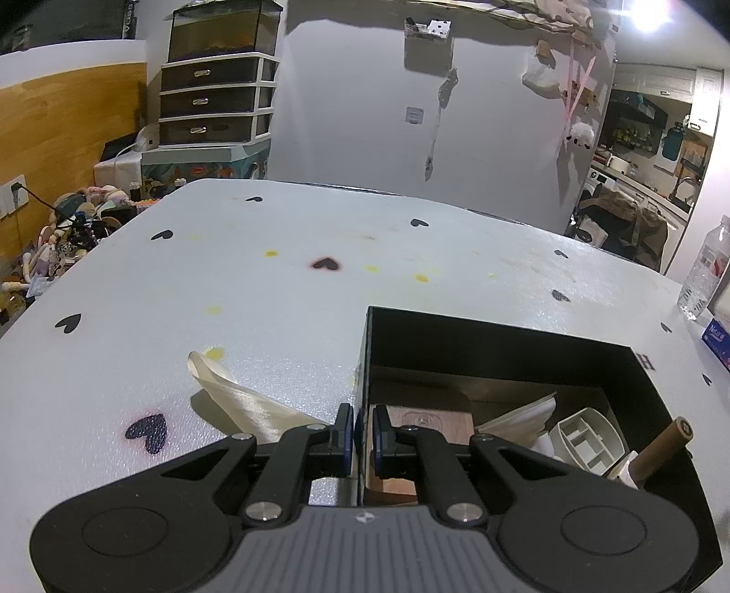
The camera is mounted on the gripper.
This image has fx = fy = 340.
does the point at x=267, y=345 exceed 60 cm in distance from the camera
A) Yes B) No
B
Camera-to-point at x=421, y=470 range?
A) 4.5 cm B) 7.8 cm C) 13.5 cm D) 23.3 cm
B
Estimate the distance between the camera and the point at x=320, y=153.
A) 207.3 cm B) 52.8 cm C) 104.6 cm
C
